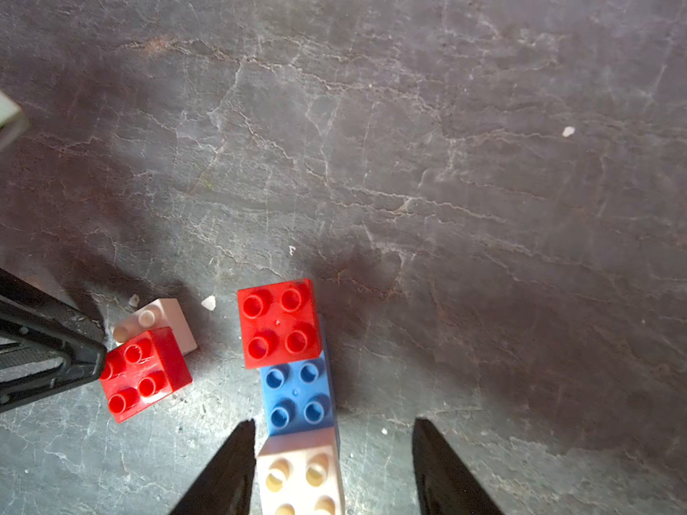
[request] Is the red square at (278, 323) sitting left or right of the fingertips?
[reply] Hmm, left.
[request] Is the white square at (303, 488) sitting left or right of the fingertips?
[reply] Hmm, left.
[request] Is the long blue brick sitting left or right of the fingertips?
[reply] Hmm, left.
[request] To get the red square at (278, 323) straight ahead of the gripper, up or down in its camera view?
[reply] Go up to aim at the red square at (278, 323).
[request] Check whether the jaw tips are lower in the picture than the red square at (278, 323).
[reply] Yes.
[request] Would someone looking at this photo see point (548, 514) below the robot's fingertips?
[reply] Yes.
